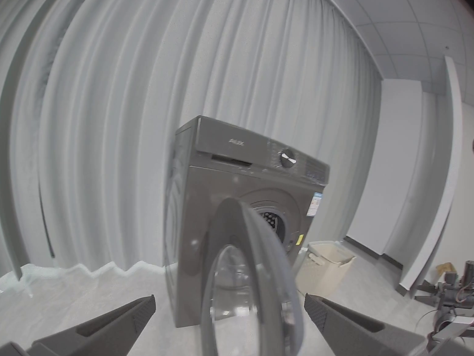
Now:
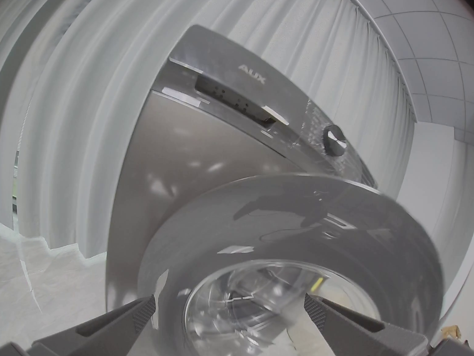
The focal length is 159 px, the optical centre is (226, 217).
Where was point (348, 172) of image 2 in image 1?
[301, 170]
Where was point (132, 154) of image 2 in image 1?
[188, 200]
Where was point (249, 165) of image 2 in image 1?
[243, 188]
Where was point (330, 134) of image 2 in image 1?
[283, 155]
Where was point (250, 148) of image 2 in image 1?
[242, 180]
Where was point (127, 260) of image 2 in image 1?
[191, 251]
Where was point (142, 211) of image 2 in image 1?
[197, 224]
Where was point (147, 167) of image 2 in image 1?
[197, 203]
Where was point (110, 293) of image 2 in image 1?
[181, 274]
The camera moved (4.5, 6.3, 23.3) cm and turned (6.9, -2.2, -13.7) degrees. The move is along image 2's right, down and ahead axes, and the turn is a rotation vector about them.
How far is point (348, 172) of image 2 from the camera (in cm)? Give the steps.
Match in image 1: (301, 170)
Lens distortion: too large to triangulate
Estimated depth ≈ 28.3 cm
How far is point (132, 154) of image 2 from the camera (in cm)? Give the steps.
Match in image 1: (188, 200)
Lens distortion: too large to triangulate
Estimated depth ≈ 17.6 cm
